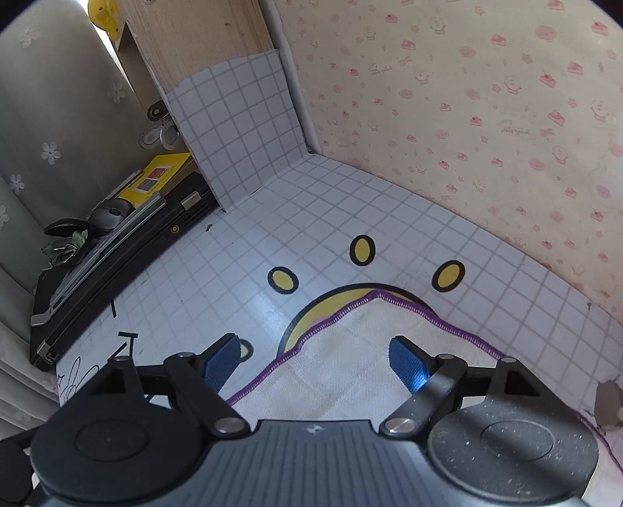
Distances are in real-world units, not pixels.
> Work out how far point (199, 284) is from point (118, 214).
164 mm
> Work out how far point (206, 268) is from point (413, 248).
195 mm
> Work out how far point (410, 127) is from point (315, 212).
125 mm
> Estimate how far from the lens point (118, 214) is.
301 mm
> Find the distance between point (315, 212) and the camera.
287 mm
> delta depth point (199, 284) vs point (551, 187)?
117 mm
